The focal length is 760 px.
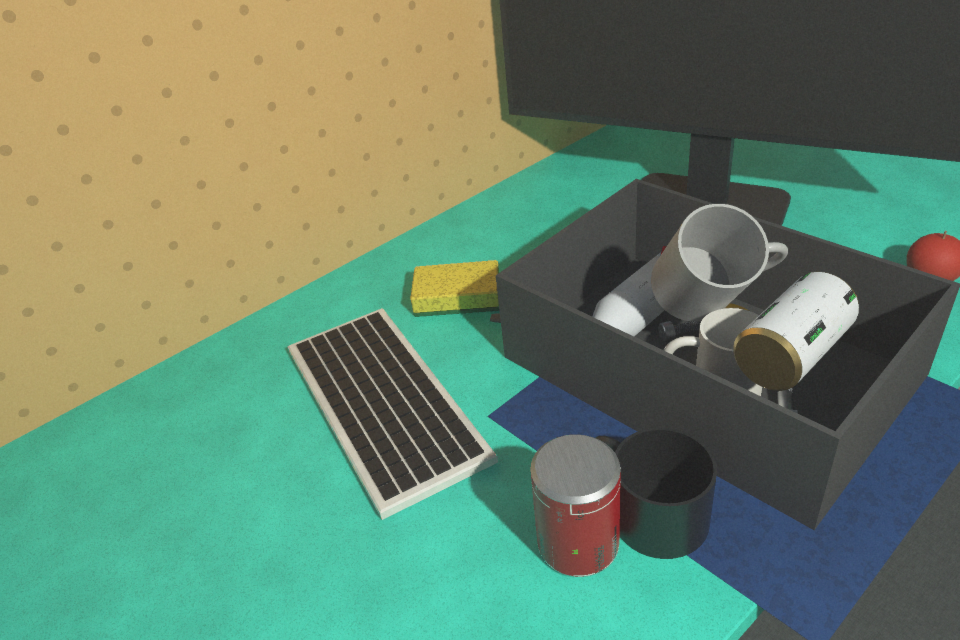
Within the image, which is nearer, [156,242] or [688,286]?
[688,286]

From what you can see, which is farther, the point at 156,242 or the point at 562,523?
the point at 156,242

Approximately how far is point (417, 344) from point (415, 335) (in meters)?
0.018

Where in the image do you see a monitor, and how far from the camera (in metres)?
(743, 78), 0.967 metres

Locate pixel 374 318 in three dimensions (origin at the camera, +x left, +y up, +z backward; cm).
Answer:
(13.4, 0.2, -96.9)

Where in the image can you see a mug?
[664, 479]

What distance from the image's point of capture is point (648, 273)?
909 millimetres

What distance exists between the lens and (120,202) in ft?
2.805

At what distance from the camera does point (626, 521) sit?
26.52 inches

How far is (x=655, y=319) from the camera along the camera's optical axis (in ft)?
3.055

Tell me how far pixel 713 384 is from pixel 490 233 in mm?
522

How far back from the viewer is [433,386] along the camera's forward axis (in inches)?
33.84

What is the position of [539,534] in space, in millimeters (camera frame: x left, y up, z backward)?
(-52, -188, -668)

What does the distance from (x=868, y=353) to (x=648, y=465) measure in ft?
1.027

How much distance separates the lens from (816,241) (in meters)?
0.825

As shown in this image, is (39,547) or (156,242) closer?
(39,547)

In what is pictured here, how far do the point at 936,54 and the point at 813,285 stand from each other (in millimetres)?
357

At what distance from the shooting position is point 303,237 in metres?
1.038

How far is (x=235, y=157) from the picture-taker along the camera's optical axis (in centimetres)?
92.4
